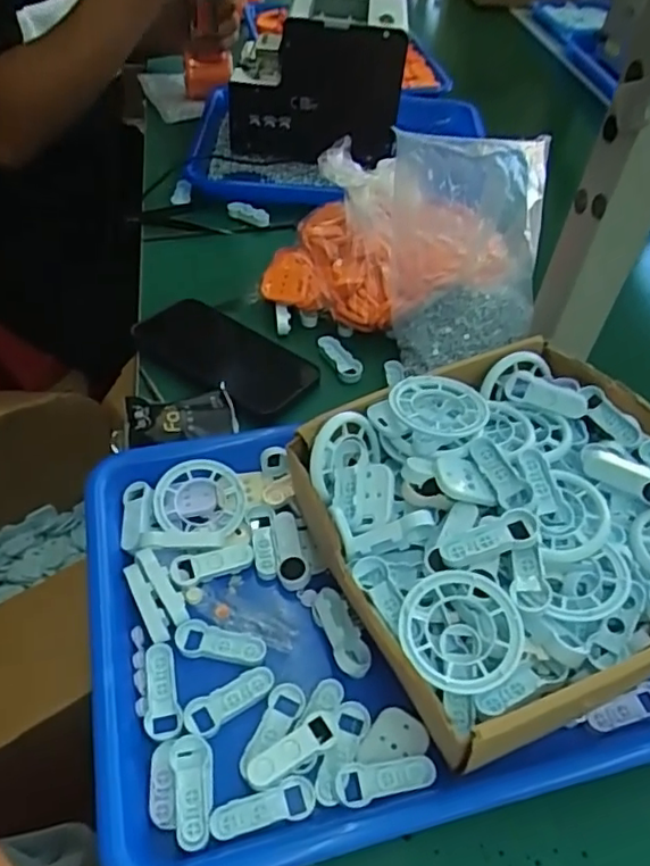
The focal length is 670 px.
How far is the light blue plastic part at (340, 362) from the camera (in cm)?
54.0
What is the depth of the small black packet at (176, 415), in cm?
46.2
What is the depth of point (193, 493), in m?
0.425
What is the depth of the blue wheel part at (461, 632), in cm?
32.0
